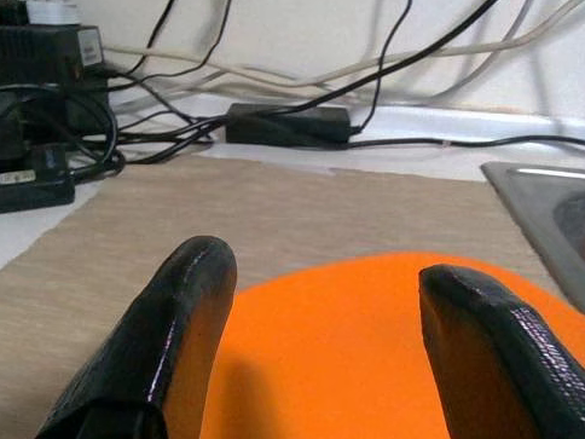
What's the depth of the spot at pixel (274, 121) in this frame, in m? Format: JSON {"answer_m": 0.544}
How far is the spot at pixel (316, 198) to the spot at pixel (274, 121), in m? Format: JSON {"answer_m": 0.157}
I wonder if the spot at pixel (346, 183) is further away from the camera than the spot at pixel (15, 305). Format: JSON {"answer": true}
